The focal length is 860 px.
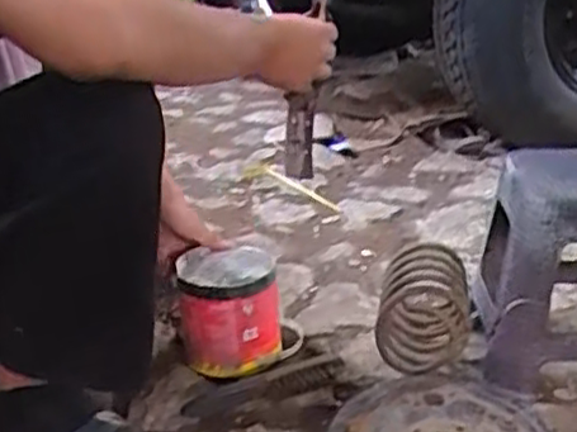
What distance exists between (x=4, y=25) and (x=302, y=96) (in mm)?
396

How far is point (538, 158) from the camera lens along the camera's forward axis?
1.20m

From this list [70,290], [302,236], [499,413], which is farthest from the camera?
[302,236]

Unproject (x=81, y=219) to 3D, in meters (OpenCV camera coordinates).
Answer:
(-0.210, 0.004, 0.871)

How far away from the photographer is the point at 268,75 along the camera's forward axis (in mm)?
992

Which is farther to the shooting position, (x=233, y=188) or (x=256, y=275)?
(x=233, y=188)

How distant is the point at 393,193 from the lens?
74.07 inches

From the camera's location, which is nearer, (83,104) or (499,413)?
(83,104)

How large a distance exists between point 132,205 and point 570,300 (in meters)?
0.89

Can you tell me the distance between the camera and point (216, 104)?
7.872 feet

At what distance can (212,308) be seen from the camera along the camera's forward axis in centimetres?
121.7

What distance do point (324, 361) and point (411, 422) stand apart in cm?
15.7

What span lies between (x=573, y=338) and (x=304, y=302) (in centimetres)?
48.2

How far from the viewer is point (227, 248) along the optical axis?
1.33m

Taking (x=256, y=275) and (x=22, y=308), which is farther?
(x=256, y=275)

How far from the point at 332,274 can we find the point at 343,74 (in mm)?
1229

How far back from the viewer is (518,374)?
4.065 ft

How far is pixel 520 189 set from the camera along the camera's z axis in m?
1.19

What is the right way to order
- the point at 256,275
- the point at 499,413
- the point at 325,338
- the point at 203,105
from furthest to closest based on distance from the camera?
1. the point at 203,105
2. the point at 325,338
3. the point at 256,275
4. the point at 499,413

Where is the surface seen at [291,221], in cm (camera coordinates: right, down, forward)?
(0.5, 1.1, 183.7)

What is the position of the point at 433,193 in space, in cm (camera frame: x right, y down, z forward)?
(31.2, -4.9, 186.6)

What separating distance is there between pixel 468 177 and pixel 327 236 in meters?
0.40

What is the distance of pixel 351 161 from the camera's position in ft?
7.04
